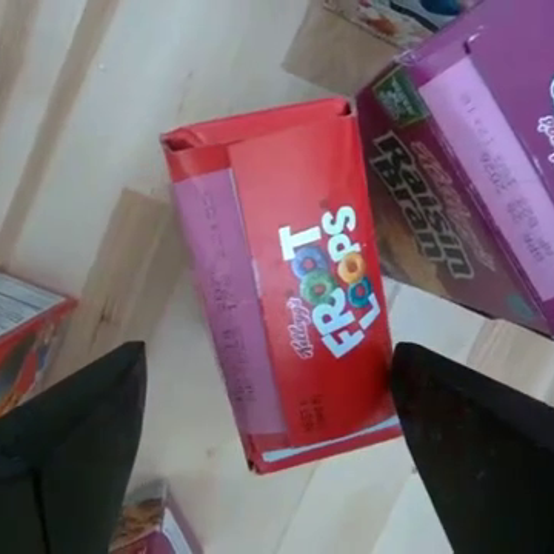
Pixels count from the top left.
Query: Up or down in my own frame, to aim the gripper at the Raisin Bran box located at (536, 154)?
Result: up
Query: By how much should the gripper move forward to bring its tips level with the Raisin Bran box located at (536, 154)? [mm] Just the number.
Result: 8
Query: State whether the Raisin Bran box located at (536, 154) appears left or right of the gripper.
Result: right
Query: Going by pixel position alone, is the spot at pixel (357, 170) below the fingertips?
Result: no
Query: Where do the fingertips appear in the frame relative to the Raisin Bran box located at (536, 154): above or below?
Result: below
